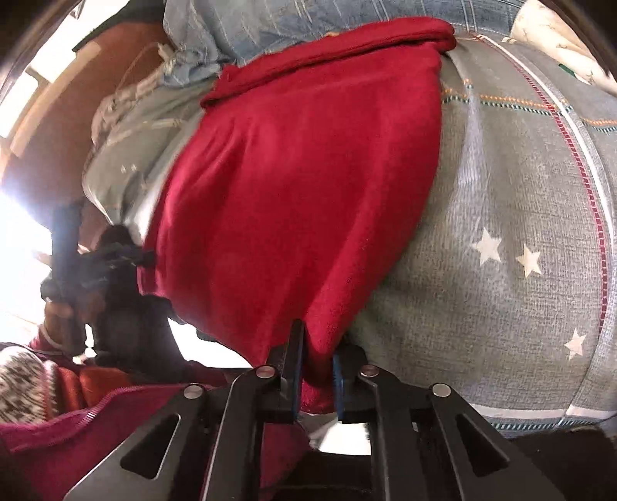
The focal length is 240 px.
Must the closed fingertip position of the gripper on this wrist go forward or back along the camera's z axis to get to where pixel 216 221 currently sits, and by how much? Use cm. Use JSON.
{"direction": "forward", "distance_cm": 6.2}

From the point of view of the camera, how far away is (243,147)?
0.648 feet

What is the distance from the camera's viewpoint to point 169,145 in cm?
40.7

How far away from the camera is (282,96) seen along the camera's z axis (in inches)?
7.92

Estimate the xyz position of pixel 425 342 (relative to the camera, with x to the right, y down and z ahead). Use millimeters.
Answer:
(55, 38, 103)

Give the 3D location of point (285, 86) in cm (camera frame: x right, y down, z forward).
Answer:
(-3.2, -20.6, 21.8)

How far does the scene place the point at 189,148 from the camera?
0.917 feet

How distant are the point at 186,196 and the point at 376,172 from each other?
182 millimetres

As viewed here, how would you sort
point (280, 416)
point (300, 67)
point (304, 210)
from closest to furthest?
point (280, 416), point (304, 210), point (300, 67)

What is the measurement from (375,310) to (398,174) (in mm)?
73

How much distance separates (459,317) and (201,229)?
20.4 centimetres

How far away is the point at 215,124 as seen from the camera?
26.3 centimetres

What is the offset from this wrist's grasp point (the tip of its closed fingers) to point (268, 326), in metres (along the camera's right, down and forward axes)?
(-0.030, 0.003, 0.016)

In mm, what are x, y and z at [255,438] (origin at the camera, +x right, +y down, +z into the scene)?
(-16, 46, 49)

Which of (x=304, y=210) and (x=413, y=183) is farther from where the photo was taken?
(x=304, y=210)

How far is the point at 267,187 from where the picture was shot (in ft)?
0.539

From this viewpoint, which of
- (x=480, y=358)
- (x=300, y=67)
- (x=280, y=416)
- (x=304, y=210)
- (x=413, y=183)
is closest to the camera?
(x=280, y=416)

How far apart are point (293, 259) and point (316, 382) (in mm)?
72

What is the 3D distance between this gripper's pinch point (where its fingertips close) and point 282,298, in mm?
27

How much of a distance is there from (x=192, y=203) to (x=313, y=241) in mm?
138

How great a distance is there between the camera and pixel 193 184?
0.693 feet

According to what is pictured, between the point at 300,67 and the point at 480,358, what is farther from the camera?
the point at 300,67

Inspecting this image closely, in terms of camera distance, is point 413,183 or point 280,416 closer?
point 280,416

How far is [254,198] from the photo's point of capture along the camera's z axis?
0.170 m

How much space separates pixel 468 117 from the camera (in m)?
0.113

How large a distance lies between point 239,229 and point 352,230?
0.093m

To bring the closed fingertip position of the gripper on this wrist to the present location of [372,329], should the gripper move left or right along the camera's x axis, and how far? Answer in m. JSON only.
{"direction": "right", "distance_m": 0.030}
